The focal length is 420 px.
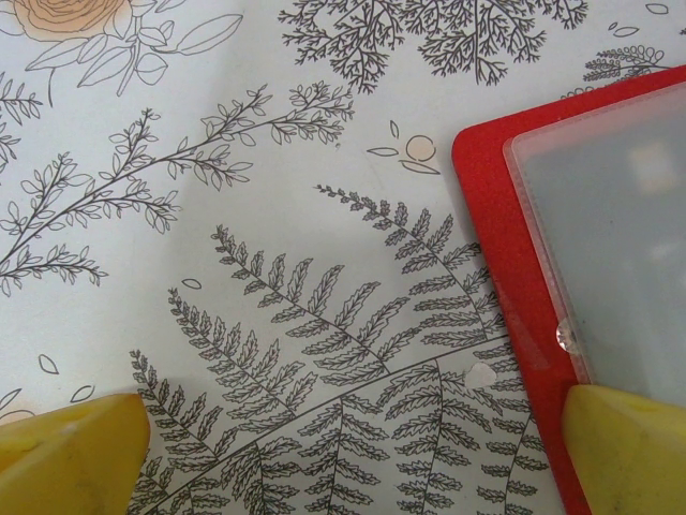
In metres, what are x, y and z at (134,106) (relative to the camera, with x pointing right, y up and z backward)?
(-0.059, 0.042, -0.115)

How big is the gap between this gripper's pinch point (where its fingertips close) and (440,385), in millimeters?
21

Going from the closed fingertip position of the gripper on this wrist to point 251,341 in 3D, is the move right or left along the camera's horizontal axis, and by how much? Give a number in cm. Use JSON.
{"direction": "left", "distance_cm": 2.5}

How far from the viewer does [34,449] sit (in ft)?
0.229

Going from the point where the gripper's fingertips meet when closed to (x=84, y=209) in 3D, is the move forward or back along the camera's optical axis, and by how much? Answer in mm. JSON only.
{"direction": "forward", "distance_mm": 18}

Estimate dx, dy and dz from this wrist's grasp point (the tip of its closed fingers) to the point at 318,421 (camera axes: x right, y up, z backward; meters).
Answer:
(-0.008, -0.005, -0.006)

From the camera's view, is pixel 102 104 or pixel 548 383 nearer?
pixel 548 383

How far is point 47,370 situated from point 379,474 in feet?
0.289

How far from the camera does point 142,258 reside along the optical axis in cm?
10.9

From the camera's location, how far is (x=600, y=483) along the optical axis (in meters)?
0.081

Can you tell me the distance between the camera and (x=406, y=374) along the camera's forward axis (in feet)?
0.327

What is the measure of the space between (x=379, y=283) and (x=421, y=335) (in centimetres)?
1.6

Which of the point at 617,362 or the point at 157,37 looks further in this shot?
the point at 157,37

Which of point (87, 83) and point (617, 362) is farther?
point (87, 83)

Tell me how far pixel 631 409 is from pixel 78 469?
10.1cm

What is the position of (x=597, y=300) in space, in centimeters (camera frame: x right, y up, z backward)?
(5.9, -1.0, -9.8)

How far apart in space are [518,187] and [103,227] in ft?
0.352

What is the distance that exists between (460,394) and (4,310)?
0.392 feet

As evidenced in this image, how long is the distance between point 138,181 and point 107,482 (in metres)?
0.072

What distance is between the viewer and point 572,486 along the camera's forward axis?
0.301 feet

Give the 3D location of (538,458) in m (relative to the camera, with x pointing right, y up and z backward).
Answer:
(0.044, -0.046, -0.095)

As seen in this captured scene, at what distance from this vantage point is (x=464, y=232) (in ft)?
0.339

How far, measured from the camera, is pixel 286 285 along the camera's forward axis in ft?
0.344

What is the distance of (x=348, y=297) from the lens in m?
0.103

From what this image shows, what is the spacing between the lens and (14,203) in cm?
11.4
